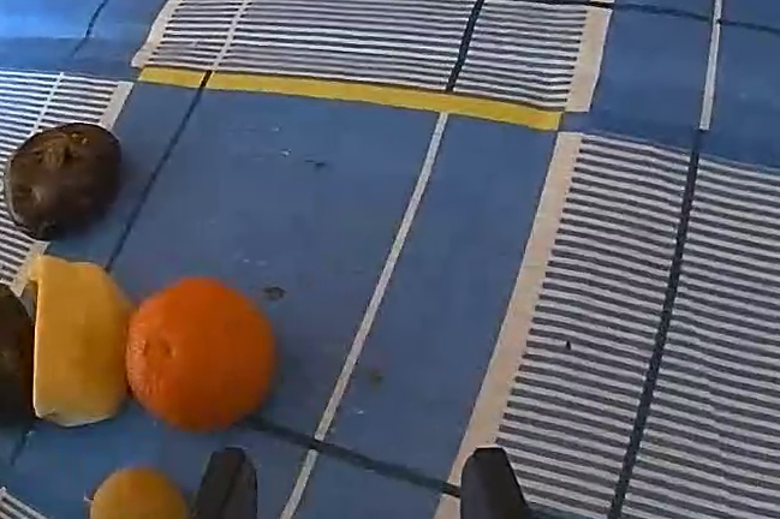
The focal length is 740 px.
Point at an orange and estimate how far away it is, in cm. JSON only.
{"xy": [195, 340], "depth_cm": 17.7}
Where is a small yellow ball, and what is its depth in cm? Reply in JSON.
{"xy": [135, 502], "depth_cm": 17.5}
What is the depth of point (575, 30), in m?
0.22
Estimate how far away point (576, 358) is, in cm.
17.6
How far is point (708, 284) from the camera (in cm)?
17.4
